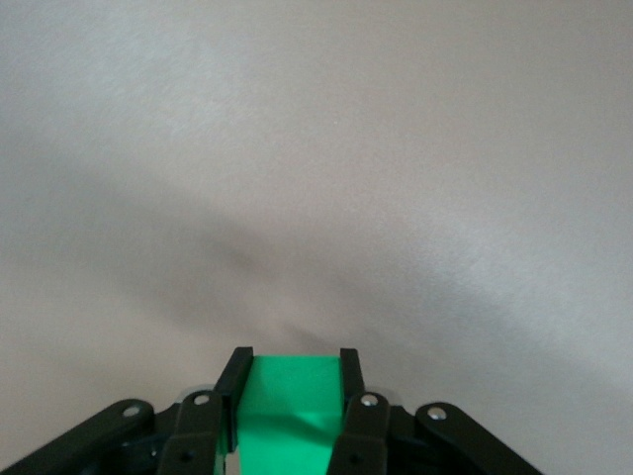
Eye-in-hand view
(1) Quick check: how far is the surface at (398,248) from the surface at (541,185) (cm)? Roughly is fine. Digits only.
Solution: 9
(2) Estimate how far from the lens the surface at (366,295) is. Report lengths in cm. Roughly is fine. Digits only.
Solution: 22
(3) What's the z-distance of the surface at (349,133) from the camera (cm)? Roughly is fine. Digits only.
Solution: 21
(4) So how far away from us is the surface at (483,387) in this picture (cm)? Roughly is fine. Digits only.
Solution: 24
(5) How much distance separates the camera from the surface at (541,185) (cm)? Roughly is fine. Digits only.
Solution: 22
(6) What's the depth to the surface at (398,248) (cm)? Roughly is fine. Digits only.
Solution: 22
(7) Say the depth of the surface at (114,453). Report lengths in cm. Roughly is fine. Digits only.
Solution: 10
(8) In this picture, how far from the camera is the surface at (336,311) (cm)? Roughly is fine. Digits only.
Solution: 22
